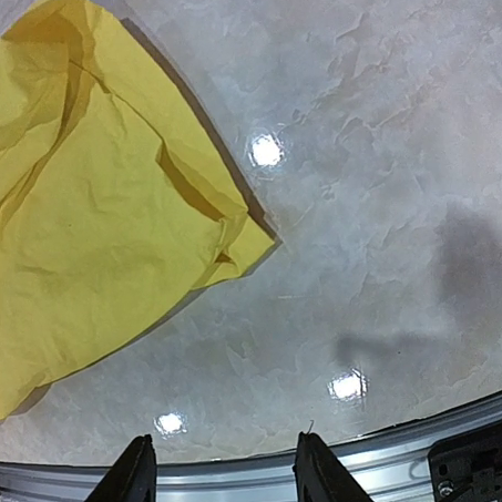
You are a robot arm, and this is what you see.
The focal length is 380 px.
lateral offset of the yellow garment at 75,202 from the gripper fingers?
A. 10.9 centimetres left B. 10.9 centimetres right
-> A
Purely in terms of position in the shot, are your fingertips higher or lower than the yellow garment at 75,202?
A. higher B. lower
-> B
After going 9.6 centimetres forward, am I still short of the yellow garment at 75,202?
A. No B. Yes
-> B
